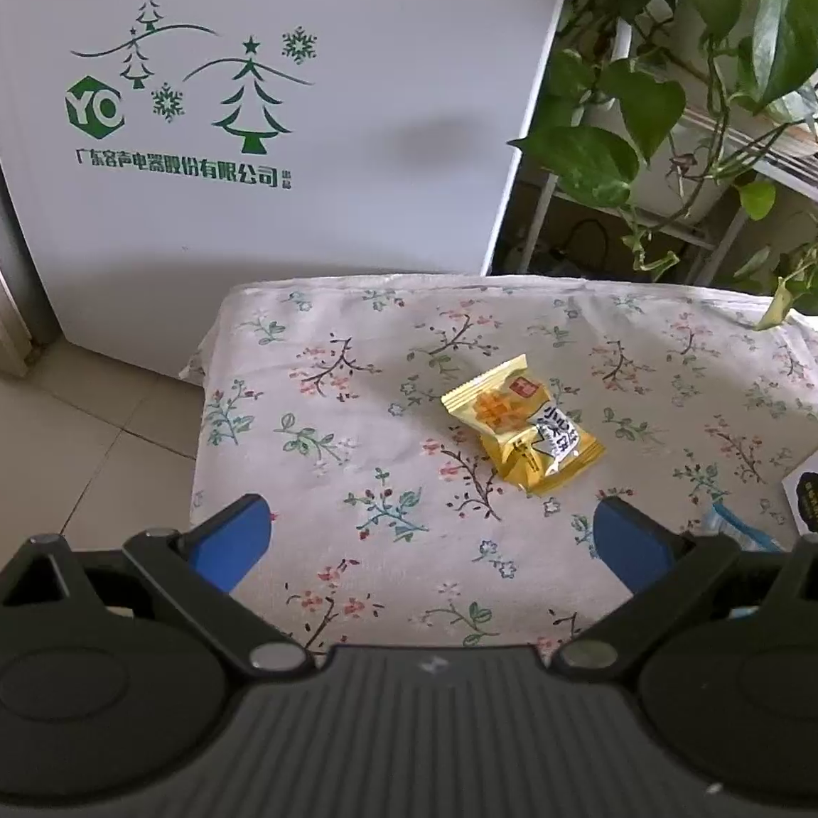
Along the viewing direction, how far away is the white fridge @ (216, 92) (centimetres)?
31.0 centimetres

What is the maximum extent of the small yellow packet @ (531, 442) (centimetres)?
7.9 centimetres

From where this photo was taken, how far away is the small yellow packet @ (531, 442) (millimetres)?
290 millimetres

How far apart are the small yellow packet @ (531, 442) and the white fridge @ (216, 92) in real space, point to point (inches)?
12.3 inches

